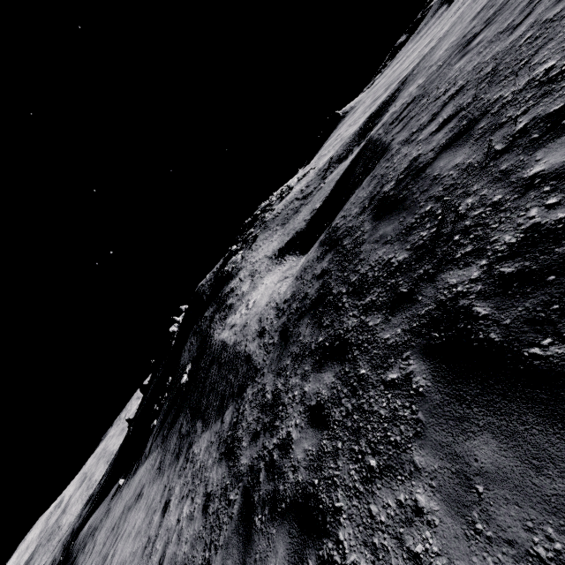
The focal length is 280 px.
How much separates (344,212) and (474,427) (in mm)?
7683

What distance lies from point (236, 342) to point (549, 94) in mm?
11574

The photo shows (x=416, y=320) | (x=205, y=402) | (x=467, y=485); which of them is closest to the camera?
(x=467, y=485)

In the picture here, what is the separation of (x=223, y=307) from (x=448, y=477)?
22.5 meters

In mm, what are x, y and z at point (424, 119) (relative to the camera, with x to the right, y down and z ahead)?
(3423, -3935, 6824)

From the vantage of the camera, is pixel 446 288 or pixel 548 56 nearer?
pixel 446 288

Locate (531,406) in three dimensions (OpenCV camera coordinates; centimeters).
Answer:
(160, 79, 181)

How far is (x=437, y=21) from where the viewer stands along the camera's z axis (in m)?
52.1

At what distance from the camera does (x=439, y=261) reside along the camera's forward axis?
3389mm

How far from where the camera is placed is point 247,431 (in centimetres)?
629

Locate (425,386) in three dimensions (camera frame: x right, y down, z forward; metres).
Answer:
(1.33, 0.97, 2.64)

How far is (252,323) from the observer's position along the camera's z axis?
473 inches

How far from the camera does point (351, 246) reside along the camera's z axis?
21.4 feet

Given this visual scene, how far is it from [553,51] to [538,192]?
2.63m

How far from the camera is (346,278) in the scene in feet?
19.0

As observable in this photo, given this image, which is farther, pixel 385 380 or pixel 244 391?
pixel 244 391

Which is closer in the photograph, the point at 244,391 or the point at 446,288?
the point at 446,288

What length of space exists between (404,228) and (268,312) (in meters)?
7.21

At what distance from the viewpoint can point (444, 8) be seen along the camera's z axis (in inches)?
2275

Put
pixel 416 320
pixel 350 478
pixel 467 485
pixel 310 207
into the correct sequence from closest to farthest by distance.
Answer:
pixel 467 485
pixel 350 478
pixel 416 320
pixel 310 207

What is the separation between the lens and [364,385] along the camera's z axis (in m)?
3.46

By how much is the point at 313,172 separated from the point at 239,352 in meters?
27.6

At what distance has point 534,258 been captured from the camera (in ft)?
7.59
